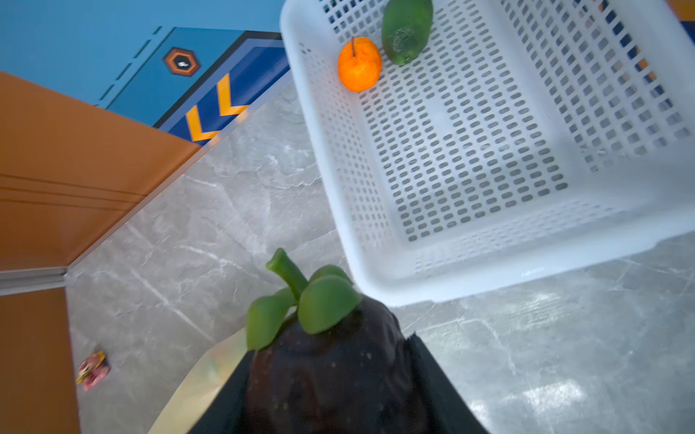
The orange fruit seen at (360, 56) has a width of 5.7 centimetres.
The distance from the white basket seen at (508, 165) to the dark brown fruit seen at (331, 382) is 29.7 centimetres.
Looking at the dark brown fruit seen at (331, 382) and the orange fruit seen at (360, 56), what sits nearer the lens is the dark brown fruit.
